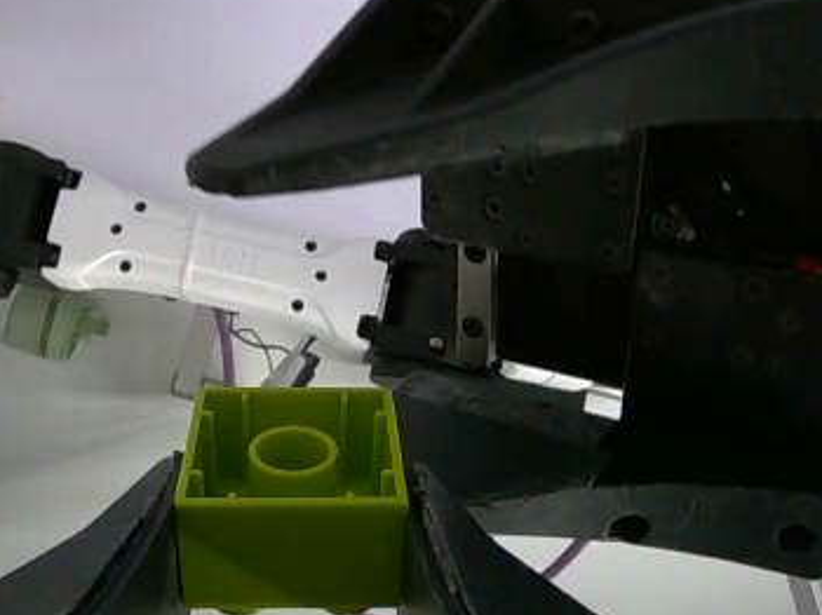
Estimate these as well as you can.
I'm wondering whether the green brick seen at (292, 501) is less wide than 2 in. True or false? true
